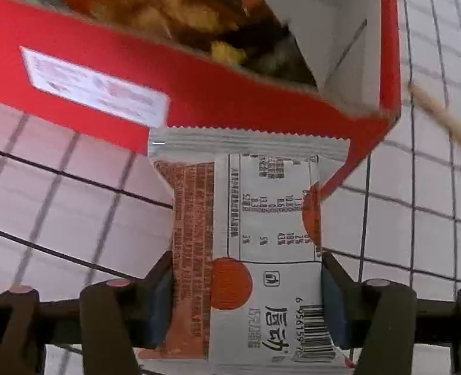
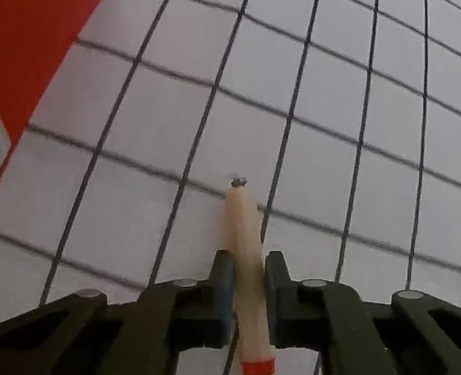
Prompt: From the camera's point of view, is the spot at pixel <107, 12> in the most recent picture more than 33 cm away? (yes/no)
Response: no

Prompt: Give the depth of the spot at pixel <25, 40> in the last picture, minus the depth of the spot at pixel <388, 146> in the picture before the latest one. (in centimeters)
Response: -17.3

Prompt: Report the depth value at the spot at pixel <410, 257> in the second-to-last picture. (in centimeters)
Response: 27.0

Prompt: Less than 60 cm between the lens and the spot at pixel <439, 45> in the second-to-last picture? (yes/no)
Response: yes

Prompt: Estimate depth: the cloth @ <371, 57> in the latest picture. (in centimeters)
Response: 22.6

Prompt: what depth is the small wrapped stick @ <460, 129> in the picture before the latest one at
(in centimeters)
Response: 32.3

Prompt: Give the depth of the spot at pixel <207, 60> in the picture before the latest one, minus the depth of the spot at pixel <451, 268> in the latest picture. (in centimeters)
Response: -3.2

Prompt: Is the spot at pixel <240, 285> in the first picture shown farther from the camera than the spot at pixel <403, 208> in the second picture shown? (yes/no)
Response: no

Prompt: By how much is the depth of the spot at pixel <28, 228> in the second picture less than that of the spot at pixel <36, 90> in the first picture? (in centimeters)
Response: 6.8

